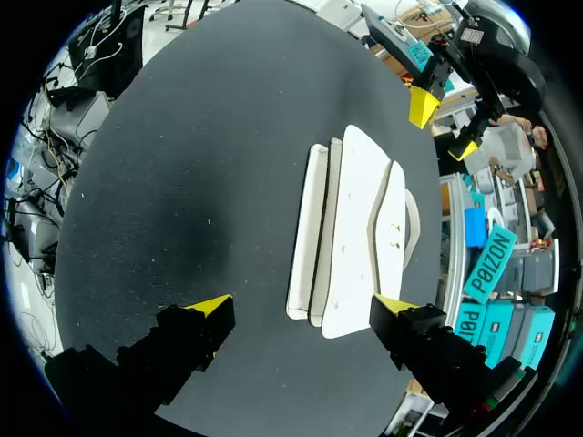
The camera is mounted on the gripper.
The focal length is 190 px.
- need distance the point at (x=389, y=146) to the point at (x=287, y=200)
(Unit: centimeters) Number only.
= 25.1
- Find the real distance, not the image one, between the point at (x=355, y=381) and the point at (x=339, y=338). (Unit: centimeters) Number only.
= 11.4
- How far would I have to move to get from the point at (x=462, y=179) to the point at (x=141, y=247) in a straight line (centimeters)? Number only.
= 125.4
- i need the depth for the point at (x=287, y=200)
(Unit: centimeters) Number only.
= 19.5
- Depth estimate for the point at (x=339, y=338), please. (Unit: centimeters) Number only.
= 21.5
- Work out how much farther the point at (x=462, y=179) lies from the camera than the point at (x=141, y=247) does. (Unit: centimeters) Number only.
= 66.0
